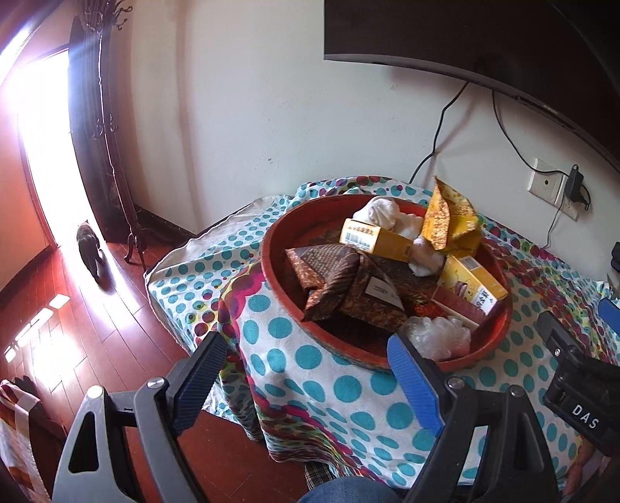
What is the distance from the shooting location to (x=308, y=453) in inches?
15.72

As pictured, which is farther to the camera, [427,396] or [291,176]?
[291,176]

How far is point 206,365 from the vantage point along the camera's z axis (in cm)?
8.6

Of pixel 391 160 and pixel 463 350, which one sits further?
pixel 391 160

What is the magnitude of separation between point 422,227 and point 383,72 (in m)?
0.408

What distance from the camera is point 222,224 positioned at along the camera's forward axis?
2.200 ft

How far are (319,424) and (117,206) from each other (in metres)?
2.253

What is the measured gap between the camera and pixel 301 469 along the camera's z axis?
0.512m

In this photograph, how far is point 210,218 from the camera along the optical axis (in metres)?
1.106

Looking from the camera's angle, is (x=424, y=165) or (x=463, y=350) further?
(x=424, y=165)

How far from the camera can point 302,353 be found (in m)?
0.207

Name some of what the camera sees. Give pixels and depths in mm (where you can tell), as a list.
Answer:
- round red tray (279, 278)
- coat stand (112, 155)
- dark cat (89, 247)
- brown patterned packet (340, 281): 185 mm
- dotted cloth (330, 394): 180 mm
- gold bag (446, 216): 258 mm

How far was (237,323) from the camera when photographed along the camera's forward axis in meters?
0.245

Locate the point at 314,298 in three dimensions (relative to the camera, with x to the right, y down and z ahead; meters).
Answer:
(0.006, 0.025, 0.185)

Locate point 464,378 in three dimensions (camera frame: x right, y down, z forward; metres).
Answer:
(0.155, 0.109, 0.176)

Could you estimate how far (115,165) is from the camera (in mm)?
822

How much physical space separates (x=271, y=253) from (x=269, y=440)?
1.088 ft

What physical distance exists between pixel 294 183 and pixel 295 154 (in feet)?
0.321
